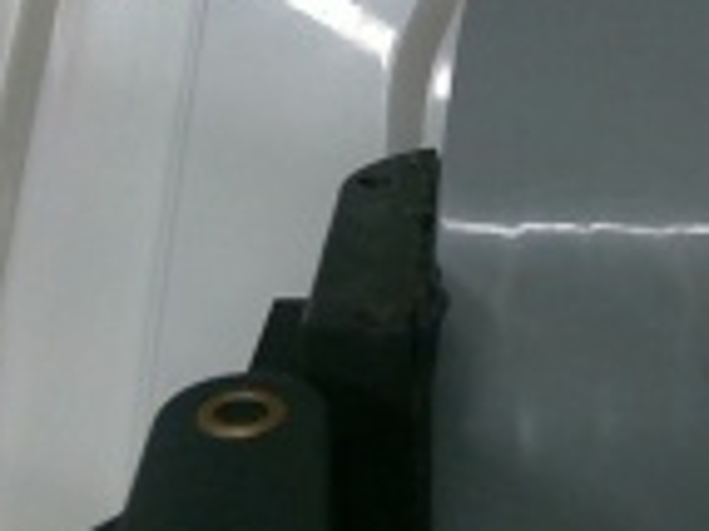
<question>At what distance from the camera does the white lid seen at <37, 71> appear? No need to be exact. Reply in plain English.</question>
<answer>The white lid seen at <37, 71> sits 172 mm from the camera.</answer>
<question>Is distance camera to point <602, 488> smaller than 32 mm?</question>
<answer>No</answer>
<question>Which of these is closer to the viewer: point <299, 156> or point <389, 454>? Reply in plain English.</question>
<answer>Checking point <299, 156> against point <389, 454>, the one with less depth is point <389, 454>.</answer>
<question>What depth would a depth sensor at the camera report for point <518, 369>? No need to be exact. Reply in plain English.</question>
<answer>From where the picture was taken, point <518, 369> is about 78 mm away.</answer>
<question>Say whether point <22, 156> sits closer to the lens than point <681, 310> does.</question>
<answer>No</answer>
